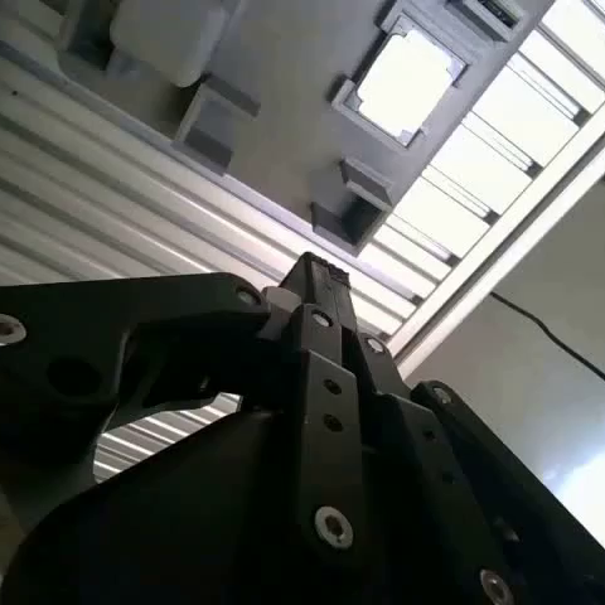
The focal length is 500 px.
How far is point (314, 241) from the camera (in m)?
0.351
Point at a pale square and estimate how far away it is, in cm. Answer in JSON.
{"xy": [401, 81], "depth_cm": 27.6}
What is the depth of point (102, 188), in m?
0.327
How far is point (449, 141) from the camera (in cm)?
31.5
